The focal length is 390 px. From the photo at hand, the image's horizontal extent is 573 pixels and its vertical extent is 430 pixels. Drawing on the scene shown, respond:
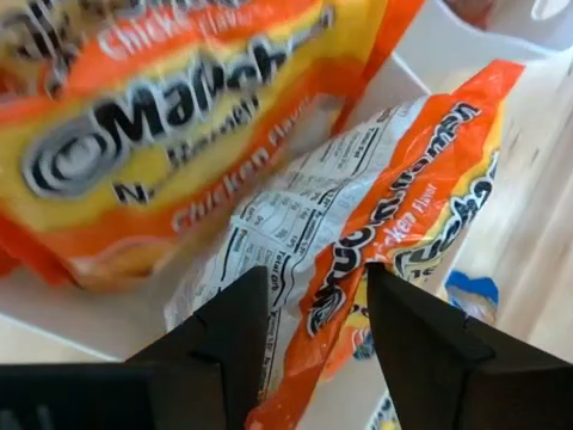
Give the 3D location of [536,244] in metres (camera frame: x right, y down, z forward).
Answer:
(0.192, 0.023, 0.297)

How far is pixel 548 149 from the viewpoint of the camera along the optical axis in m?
0.293

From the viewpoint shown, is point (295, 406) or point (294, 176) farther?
point (294, 176)

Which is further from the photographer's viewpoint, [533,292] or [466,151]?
[533,292]

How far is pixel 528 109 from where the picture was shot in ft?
0.921

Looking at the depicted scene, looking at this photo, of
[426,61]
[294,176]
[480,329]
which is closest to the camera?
[480,329]

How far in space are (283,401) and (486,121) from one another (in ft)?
0.305

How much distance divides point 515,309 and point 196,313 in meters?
0.296

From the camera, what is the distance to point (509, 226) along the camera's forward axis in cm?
28.5

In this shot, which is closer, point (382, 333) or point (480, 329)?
point (480, 329)

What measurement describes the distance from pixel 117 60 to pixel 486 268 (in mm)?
271

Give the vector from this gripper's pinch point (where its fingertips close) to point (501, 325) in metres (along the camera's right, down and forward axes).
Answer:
(0.153, 0.063, 0.180)

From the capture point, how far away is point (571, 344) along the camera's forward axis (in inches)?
12.67

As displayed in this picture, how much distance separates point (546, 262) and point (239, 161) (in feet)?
0.908

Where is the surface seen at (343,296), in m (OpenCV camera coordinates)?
(0.014, 0.020, 0.096)

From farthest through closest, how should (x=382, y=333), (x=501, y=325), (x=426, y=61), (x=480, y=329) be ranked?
(x=501, y=325), (x=426, y=61), (x=382, y=333), (x=480, y=329)

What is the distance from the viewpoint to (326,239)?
103mm

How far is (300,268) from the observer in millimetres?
105

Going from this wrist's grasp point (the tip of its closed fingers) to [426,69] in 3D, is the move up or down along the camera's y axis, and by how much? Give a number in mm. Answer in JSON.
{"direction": "up", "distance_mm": 108}

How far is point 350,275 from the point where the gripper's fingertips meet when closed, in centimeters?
1.6

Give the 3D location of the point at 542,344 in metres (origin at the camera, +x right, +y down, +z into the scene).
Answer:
(0.205, 0.104, 0.309)

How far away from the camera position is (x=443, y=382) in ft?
0.216

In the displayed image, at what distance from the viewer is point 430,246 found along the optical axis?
104 mm

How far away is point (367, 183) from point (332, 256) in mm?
22

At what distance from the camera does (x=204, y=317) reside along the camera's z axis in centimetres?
7.3

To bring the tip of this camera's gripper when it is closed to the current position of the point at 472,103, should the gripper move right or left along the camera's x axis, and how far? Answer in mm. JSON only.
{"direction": "right", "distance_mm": 43}
